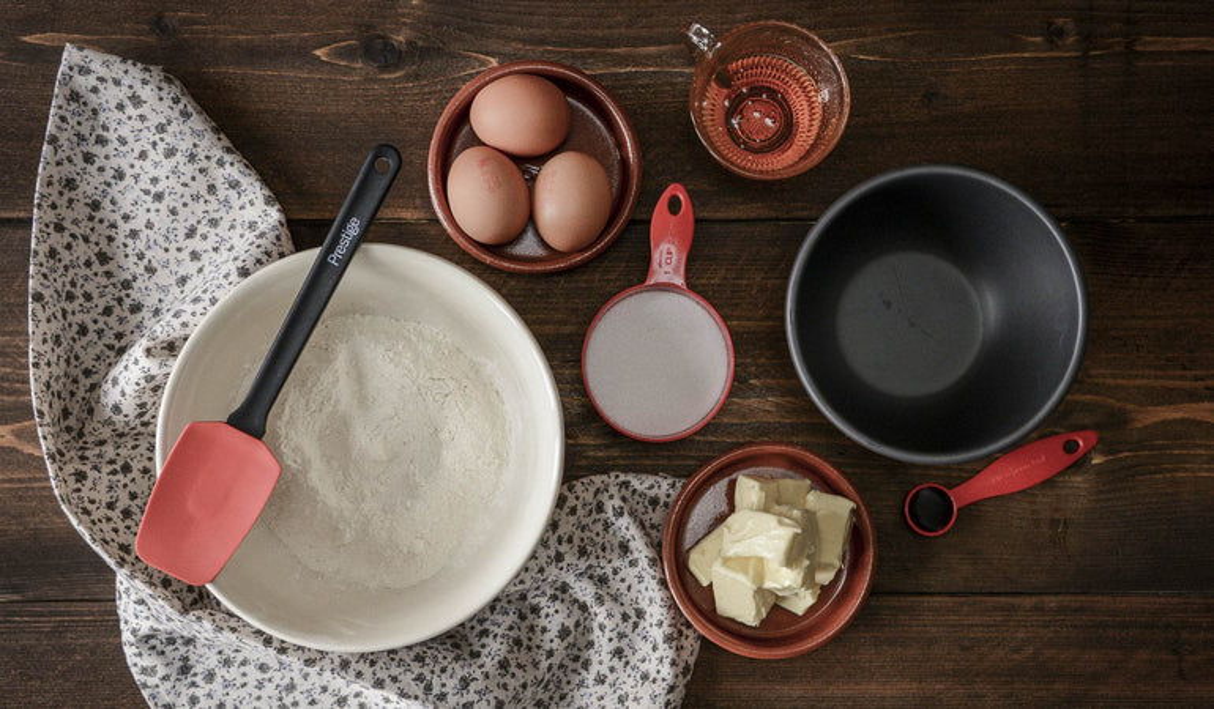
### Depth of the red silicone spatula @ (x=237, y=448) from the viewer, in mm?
The red silicone spatula @ (x=237, y=448) sits about 623 millimeters away.

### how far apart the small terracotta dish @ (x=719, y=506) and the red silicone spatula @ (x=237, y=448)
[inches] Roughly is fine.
Close to 11 inches.

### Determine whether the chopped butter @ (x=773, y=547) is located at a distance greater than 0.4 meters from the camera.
yep

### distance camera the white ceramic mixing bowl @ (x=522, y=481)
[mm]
661 millimeters.

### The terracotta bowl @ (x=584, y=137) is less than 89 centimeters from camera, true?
yep

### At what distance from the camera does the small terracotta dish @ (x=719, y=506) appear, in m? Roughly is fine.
About 0.72 meters from the camera.

